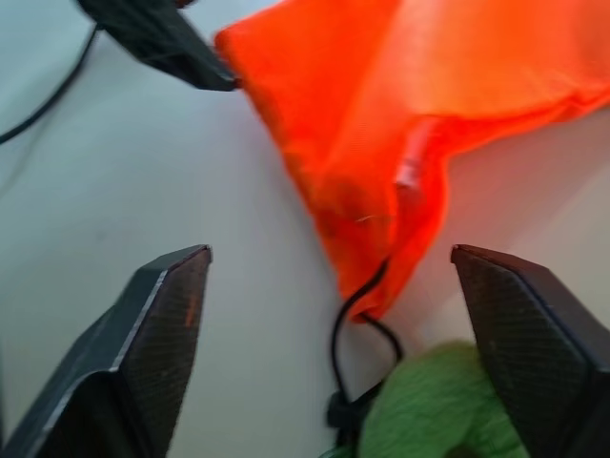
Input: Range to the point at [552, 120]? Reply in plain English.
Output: 4.7 inches from the camera.
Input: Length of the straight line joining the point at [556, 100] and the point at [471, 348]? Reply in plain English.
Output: About 3.1 inches, straight-line.
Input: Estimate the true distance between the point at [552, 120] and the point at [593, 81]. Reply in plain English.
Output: It's about 0.6 inches.
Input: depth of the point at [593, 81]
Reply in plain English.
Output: That's 4.5 inches.
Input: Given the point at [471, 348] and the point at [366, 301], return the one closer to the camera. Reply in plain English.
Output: Closer: the point at [471, 348]
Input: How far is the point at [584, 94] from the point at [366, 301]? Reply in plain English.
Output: Just about 3.6 inches.
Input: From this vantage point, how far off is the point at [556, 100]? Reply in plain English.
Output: Close to 4.4 inches.
